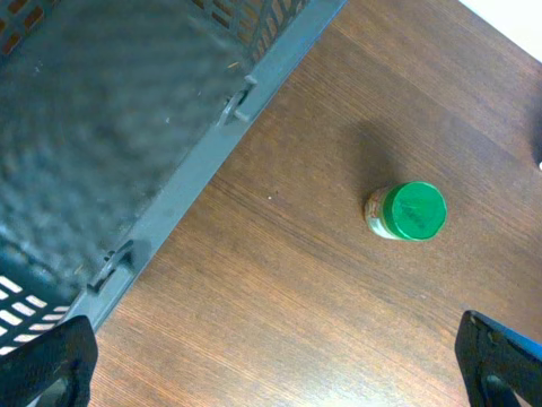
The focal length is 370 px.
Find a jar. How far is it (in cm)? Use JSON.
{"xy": [407, 210], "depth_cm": 40.7}
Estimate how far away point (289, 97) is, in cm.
48.0
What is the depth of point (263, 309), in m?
0.460
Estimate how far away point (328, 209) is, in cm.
47.9
